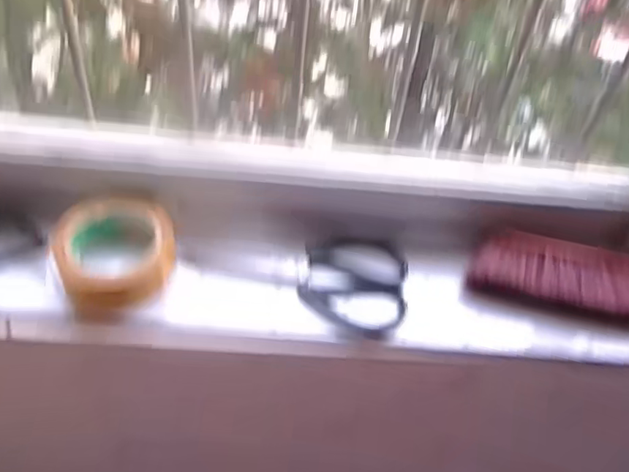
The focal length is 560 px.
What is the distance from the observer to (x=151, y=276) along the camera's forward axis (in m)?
0.53

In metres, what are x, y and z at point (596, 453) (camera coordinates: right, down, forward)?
(0.669, 0.507, 1.375)

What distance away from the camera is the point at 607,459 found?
1.37 m

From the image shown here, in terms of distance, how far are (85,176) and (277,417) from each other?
835 mm

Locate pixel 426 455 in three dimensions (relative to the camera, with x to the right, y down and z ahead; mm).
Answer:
(243, 468, 1264)

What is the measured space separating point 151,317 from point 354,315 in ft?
0.63

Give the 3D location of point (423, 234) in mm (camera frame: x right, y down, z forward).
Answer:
(115, -3, 584)

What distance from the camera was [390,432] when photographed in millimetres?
1277

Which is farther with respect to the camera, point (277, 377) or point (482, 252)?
point (277, 377)

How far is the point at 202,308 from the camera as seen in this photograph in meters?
0.57

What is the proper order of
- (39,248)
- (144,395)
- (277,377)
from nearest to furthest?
(39,248) → (144,395) → (277,377)

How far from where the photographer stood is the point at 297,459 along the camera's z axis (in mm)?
1269

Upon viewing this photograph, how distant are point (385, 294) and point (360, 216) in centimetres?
8.7

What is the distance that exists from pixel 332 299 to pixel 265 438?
0.82 m

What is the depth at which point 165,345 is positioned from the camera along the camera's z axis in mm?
557

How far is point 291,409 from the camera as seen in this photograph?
127.2 cm

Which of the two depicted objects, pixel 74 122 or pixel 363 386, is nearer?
pixel 74 122

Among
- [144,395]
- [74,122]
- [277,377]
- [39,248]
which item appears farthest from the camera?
[277,377]

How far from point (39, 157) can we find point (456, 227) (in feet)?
1.38

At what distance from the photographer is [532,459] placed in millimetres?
1355

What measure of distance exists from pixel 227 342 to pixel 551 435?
1093mm

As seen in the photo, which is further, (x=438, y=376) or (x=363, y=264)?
(x=438, y=376)

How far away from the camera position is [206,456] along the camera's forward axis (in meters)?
1.22
